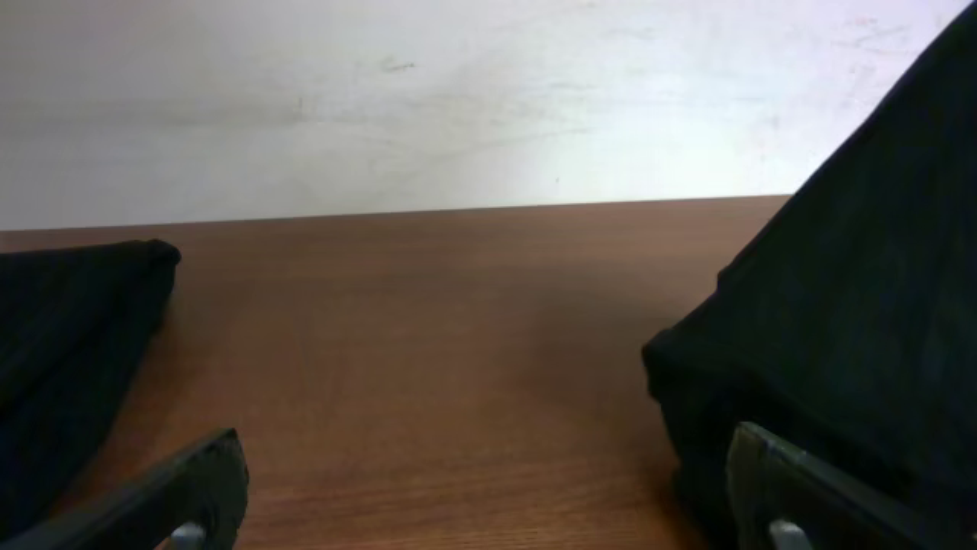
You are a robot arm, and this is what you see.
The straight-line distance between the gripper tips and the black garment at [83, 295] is 14.0 inches.
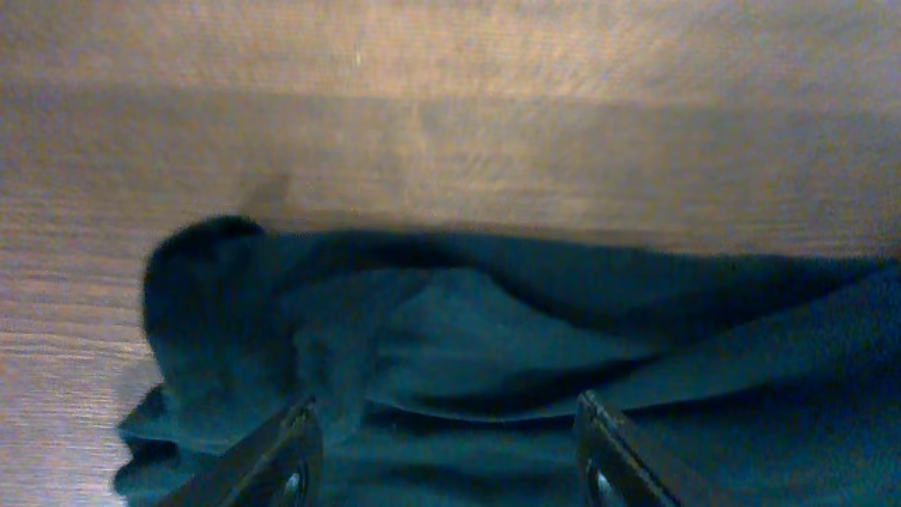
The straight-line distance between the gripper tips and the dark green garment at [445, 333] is 2.6 inches.
